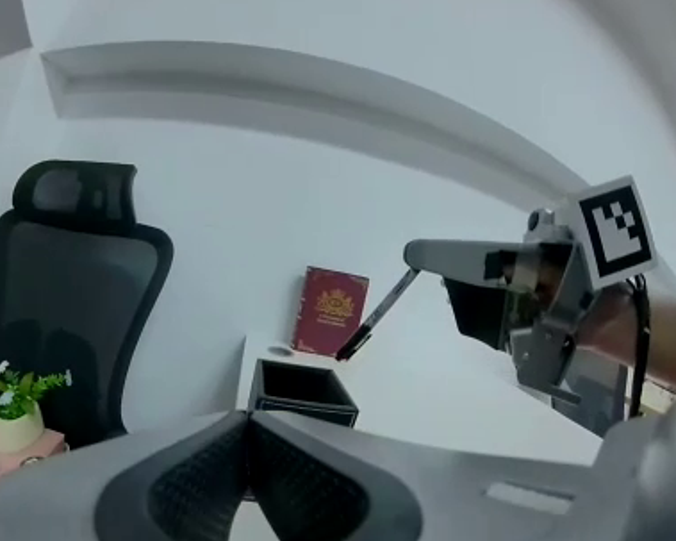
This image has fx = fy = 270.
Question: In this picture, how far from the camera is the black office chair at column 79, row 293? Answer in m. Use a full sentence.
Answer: The camera sees the black office chair at column 79, row 293 at a depth of 0.406 meters.

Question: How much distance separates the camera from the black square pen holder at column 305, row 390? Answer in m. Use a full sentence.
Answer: In this image, the depth of the black square pen holder at column 305, row 390 is roughly 0.280 meters.

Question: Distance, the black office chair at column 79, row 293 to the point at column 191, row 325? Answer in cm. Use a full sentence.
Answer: Measured in 3D, the distance from the black office chair at column 79, row 293 to the point at column 191, row 325 is 30.6 centimeters.

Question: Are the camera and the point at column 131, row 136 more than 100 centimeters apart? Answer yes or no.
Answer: No.

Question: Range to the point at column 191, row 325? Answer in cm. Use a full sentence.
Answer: In this image, the depth of the point at column 191, row 325 is roughly 64.0 centimeters.

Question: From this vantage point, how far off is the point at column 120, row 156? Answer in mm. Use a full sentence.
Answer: From the viewpoint of this photo, the point at column 120, row 156 is 557 millimeters away.

